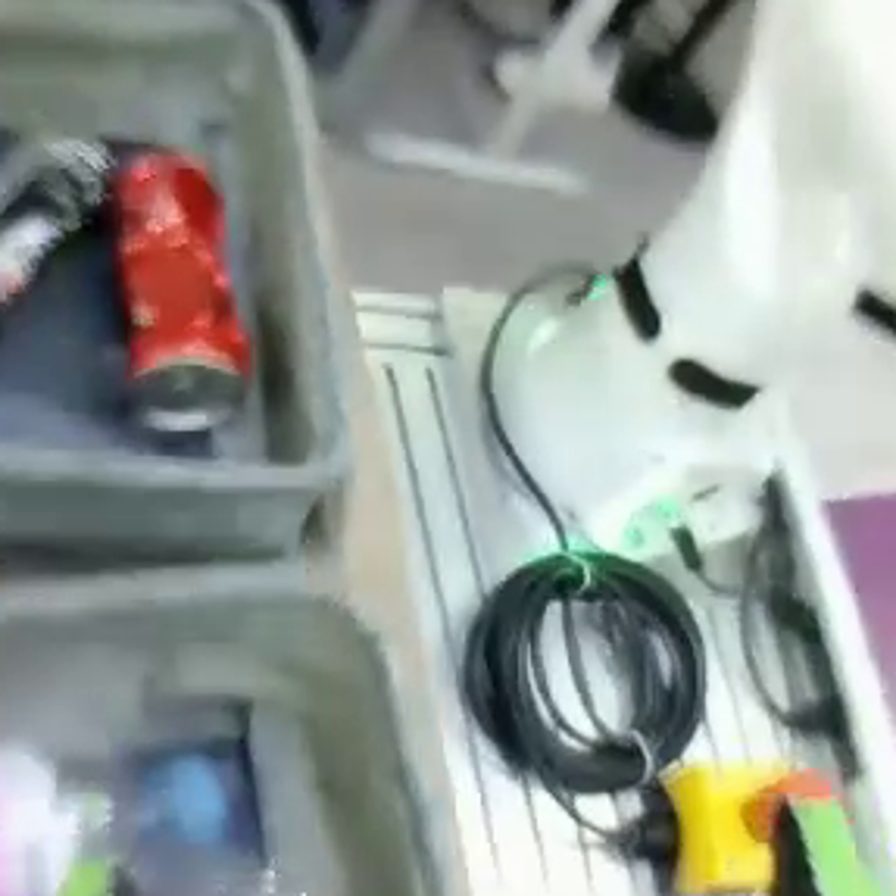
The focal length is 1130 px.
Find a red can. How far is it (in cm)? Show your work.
Position in the image: (188, 338)
Endpoints: (127, 296), (230, 287)
Size in the image = sqrt((230 - 127)**2 + (296 - 287)**2) = 103 px
True size ~ 4.4 cm
Depth = focal length * true size / size in the image = 1130 * 4.4 / 103 = 48.3 cm
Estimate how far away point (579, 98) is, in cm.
228.5
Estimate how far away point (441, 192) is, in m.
1.95
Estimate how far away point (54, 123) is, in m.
0.52
